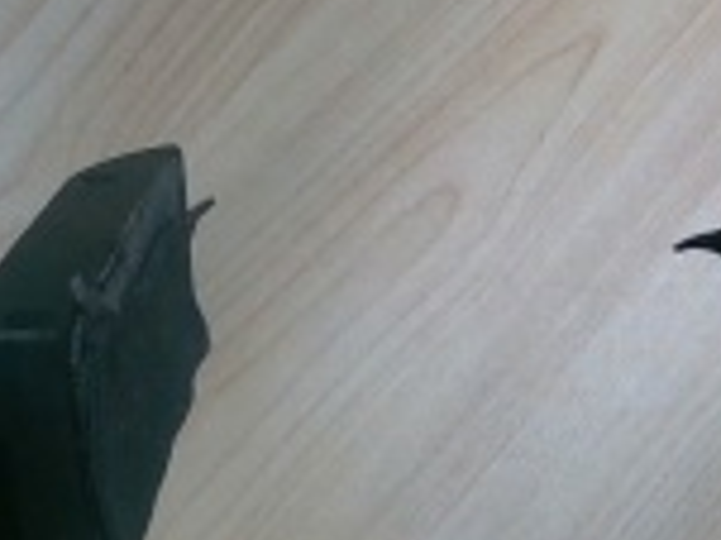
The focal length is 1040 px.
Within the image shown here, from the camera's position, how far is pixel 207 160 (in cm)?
21.4

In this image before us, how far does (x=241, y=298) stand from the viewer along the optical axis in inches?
8.36

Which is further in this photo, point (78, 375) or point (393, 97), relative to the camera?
point (393, 97)

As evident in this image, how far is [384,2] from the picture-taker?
0.223 m

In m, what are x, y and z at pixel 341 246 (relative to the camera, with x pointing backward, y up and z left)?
(-0.217, 0.005, 0.004)

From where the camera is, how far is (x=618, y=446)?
22.2 centimetres

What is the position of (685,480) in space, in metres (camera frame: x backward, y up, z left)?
(-0.223, -0.045, -0.070)

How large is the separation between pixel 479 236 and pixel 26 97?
0.320 ft

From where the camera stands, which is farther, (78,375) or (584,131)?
(584,131)

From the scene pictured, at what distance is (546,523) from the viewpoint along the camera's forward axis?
8.55 inches

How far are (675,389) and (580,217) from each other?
0.140ft

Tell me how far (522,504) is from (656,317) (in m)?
0.050

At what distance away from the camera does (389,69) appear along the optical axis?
0.222 m

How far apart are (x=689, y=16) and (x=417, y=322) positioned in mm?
96

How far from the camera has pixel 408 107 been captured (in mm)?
222

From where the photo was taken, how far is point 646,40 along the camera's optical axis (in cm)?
23.2

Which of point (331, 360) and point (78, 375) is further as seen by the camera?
point (331, 360)

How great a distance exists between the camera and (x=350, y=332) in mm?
215

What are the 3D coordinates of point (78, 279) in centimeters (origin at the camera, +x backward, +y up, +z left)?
(-8.2, -0.1, 2.2)

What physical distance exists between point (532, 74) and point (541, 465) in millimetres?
85

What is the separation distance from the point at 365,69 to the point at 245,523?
97 millimetres
